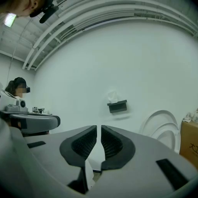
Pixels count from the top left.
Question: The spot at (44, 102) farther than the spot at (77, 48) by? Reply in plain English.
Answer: The extra depth of the spot at (44, 102) over the spot at (77, 48) is 16.8cm.

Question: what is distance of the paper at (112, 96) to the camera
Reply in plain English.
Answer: The distance between the lens and the paper at (112, 96) is 49.9cm.

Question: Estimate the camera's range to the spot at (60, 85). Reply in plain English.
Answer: Measured from the camera, the spot at (60, 85) is 83.0cm away.

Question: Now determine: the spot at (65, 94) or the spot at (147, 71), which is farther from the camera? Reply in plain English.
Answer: When the spot at (65, 94) and the spot at (147, 71) are compared by camera distance, the farther is the spot at (65, 94).

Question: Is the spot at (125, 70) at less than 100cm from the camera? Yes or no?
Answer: yes

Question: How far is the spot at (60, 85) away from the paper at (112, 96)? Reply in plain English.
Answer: The 3D distance between the spot at (60, 85) and the paper at (112, 96) comes to 84.3cm.

